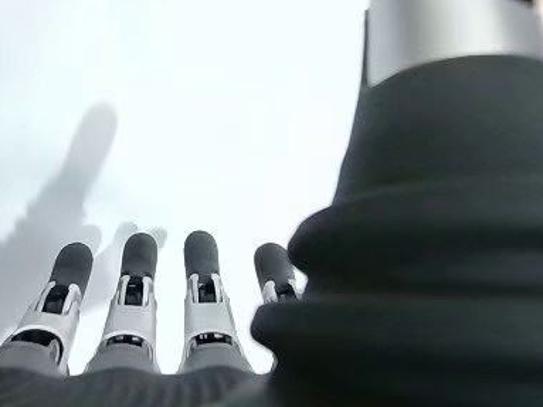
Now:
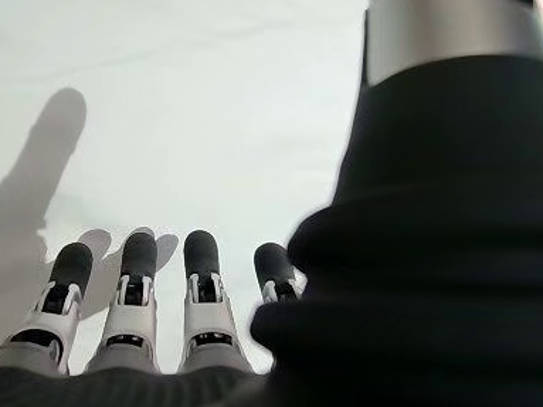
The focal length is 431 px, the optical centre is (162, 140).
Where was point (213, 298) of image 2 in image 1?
on the gripper
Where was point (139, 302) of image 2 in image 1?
on the gripper
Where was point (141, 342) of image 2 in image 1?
on the gripper
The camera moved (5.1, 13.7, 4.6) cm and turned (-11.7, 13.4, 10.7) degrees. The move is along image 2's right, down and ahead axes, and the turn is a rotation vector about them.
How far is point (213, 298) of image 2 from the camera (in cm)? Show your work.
In image 1: it moves with the camera, so can't triangulate
Estimated depth ≈ 11.3 cm
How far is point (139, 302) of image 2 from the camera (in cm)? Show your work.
In image 1: it moves with the camera, so can't triangulate
Estimated depth ≈ 10.8 cm
